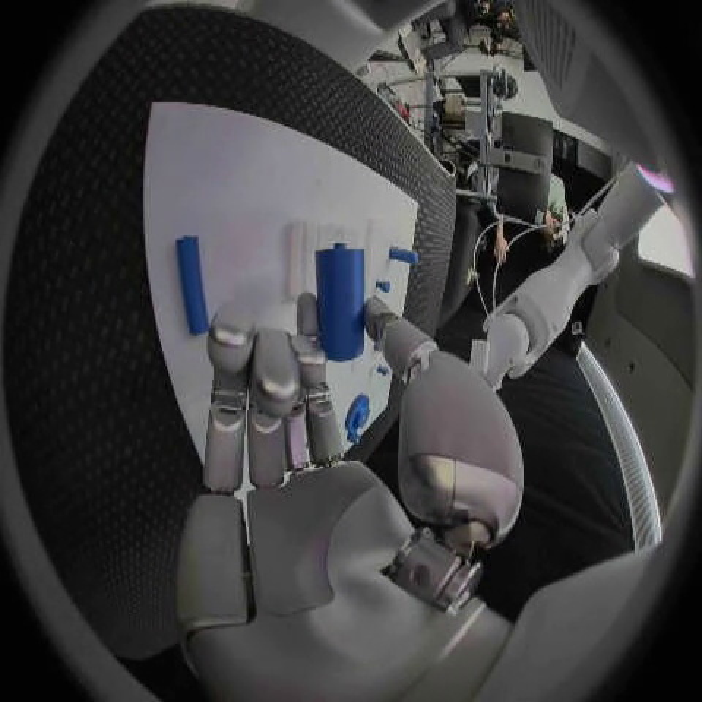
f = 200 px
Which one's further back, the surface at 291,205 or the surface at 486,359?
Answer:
Between the surface at 291,205 and the surface at 486,359, the object deeper in the scene is the surface at 486,359.
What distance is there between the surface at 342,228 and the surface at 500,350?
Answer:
A straight line from the surface at 342,228 to the surface at 500,350 would be 0.27 m long.
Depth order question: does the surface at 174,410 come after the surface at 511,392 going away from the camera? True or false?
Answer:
False
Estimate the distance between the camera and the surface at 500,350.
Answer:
The distance between the lens and the surface at 500,350 is 0.25 m.
